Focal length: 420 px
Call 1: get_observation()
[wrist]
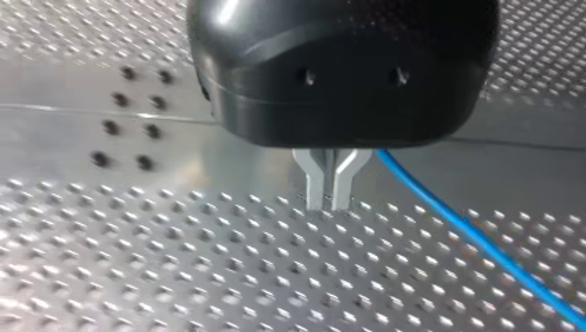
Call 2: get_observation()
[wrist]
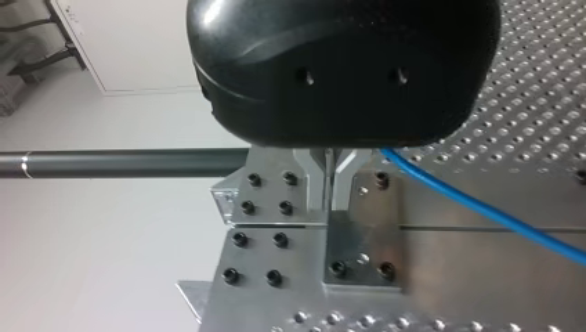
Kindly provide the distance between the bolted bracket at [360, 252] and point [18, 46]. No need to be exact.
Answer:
2057 mm
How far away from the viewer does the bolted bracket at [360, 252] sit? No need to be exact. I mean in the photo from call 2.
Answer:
276 mm
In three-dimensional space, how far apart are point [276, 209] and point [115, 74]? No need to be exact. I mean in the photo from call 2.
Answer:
1604 mm
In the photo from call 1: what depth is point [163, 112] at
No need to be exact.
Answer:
334 mm
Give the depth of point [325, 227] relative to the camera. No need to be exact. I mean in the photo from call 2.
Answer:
300 mm
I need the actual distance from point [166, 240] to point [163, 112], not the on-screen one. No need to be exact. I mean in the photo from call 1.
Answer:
113 mm
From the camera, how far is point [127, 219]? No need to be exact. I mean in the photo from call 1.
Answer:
278 mm
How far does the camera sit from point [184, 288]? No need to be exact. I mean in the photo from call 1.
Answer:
255 mm
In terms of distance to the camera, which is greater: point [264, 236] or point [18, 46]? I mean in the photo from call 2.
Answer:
point [18, 46]
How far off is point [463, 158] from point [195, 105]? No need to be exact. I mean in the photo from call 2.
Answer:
1432 mm
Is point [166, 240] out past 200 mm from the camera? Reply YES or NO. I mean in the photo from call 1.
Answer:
YES
